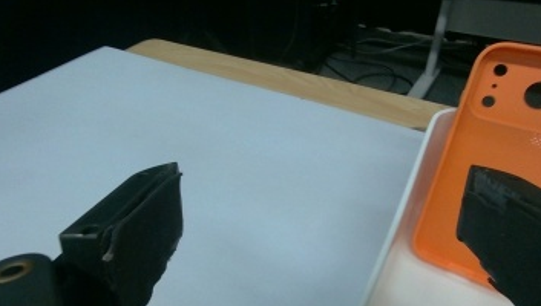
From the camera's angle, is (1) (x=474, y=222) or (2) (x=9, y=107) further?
(2) (x=9, y=107)

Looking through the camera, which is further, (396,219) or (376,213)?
(376,213)

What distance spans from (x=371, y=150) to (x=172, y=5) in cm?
137.1

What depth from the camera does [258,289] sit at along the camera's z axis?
0.236 m

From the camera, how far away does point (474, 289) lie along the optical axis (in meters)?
0.217

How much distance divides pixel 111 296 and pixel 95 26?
1.349 m

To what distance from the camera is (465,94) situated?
0.690 feet

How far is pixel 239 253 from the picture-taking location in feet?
0.856

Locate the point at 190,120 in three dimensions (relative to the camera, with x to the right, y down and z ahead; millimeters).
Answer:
(-95, -39, 407)

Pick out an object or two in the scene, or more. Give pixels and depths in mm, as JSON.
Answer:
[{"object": "case", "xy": [529, 141], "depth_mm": 202}]

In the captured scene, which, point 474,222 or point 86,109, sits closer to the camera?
point 474,222

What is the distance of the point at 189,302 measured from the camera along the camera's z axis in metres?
0.234

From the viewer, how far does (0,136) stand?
0.410 meters

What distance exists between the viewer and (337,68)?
5.930ft

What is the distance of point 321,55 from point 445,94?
2.162 feet

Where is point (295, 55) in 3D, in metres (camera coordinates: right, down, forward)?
(0.122, -0.474, 1.637)

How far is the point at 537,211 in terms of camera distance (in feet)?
0.215

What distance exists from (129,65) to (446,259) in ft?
1.679
